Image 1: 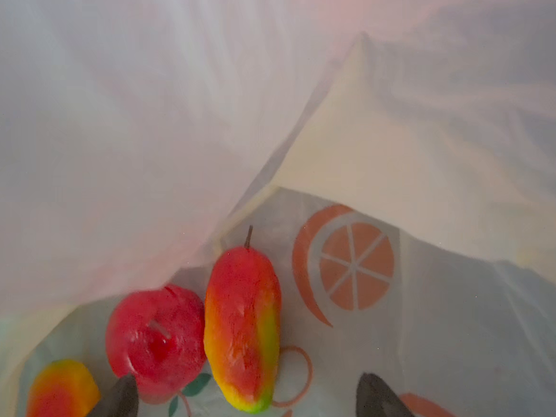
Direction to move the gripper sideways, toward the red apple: left.
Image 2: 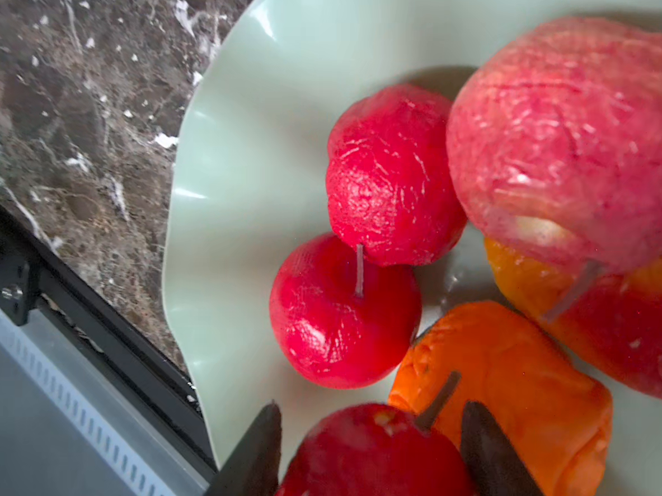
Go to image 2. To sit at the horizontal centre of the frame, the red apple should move left.
